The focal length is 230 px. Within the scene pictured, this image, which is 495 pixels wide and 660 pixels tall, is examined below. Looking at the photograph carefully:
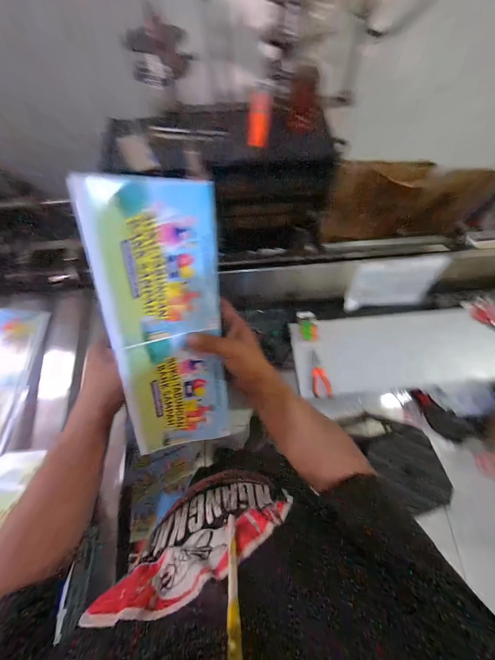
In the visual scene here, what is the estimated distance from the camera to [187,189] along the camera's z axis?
0.715 ft

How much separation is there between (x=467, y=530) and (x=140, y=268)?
77.90 inches

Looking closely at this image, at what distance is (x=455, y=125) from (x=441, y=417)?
1402mm

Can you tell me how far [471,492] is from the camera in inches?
47.35

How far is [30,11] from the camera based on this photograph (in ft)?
0.958

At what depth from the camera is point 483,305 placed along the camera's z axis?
89.5 cm

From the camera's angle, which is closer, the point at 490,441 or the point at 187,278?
the point at 187,278

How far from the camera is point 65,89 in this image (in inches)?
13.88

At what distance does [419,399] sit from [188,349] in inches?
57.98

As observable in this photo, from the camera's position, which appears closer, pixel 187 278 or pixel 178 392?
pixel 187 278

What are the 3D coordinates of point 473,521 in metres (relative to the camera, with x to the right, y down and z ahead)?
(1.184, 0.999, 1.213)

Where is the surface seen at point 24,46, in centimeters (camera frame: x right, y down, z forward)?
(-28.7, -36.5, 29.9)

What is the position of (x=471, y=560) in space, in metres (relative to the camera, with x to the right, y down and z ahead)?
(1.186, 1.220, 1.226)

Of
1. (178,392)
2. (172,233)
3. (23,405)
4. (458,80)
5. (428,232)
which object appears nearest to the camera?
(172,233)

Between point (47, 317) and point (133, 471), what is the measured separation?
441 millimetres

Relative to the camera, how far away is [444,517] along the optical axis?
109.7 centimetres

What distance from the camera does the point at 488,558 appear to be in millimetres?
1177

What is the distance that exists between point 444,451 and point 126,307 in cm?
169.5

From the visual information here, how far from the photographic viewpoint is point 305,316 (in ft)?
2.659

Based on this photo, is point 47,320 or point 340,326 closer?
point 47,320

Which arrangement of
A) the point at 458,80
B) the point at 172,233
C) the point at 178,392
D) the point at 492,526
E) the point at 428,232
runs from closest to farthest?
the point at 172,233 → the point at 178,392 → the point at 428,232 → the point at 458,80 → the point at 492,526

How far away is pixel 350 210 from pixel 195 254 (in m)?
0.736

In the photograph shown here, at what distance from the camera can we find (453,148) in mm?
1083
